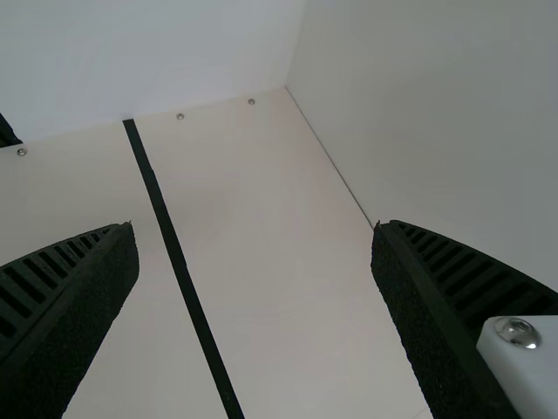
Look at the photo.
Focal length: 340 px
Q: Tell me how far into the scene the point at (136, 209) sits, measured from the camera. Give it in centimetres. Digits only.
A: 52.4
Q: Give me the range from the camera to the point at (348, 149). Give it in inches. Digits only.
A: 23.0
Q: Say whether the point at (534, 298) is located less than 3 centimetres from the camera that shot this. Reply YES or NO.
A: NO.
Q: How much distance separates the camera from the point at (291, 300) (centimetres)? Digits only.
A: 49.6
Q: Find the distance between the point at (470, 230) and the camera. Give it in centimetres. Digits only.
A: 41.4
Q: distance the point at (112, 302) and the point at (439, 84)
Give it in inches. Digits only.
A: 16.2
